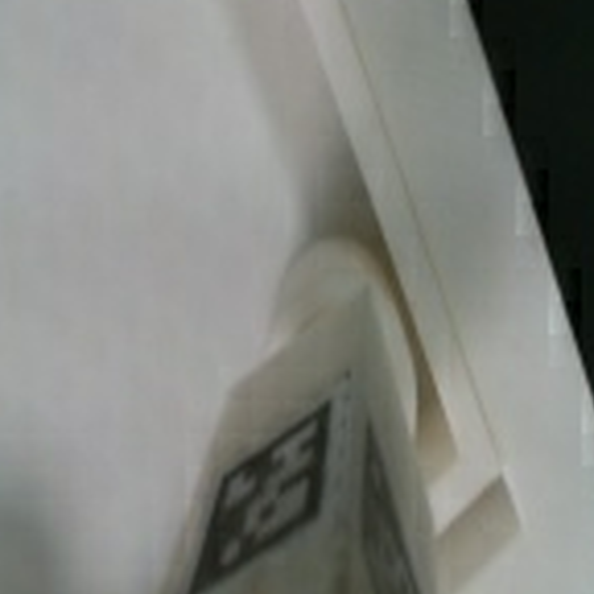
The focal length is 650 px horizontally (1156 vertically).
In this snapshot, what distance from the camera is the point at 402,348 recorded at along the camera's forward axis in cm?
14.1

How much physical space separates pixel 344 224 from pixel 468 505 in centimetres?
4.9

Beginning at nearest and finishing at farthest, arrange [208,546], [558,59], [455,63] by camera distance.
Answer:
[208,546] → [455,63] → [558,59]

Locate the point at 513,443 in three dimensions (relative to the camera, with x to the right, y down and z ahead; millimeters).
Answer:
(47, 18, 139)

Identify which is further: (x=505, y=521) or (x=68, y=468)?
(x=68, y=468)

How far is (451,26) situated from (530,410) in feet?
0.16

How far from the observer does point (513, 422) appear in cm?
13.9

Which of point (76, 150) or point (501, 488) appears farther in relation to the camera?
point (76, 150)

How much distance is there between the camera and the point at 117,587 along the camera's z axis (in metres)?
0.17

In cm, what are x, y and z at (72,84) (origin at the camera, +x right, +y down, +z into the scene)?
(-5.4, -2.8, 15.9)

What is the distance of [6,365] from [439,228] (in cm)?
11.0

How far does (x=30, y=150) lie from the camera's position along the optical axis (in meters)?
0.16

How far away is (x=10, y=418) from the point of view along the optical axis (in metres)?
0.17

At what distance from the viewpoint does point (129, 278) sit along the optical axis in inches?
6.47

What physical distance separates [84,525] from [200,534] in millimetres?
88

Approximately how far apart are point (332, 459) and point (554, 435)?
0.241 feet

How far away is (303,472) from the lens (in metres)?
0.09

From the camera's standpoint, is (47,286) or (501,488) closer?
(501,488)

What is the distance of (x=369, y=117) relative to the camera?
5.21 inches

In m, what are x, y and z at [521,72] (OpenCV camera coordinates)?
(0.054, -0.031, 0.156)

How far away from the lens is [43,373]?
0.17 meters

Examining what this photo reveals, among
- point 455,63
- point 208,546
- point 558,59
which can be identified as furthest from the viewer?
point 558,59
